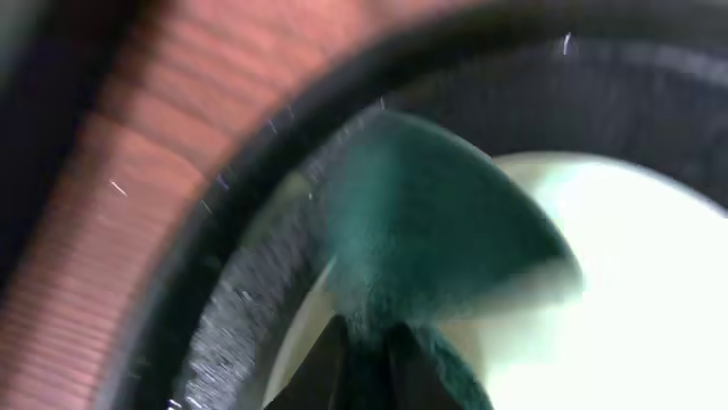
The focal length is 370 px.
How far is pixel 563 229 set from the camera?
0.439 feet

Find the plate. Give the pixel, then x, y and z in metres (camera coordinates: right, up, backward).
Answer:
[637, 284], at (0.099, -0.029, -0.134)

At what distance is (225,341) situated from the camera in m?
0.12

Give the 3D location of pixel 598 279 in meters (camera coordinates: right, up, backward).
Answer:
(0.084, -0.027, -0.133)

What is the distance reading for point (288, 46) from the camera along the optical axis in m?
0.15

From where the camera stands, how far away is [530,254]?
0.432ft

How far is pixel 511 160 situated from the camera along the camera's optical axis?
0.451 ft

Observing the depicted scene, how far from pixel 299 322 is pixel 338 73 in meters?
0.10

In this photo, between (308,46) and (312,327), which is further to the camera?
(308,46)

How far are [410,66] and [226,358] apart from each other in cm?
12.3

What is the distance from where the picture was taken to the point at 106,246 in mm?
128

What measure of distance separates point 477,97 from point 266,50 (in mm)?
84

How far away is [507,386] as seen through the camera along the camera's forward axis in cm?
12.5

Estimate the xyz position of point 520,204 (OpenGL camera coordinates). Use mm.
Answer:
(55, 1, -133)

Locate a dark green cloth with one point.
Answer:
(432, 228)

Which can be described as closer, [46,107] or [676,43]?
[46,107]

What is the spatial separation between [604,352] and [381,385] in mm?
98

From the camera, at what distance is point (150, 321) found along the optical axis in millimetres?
124
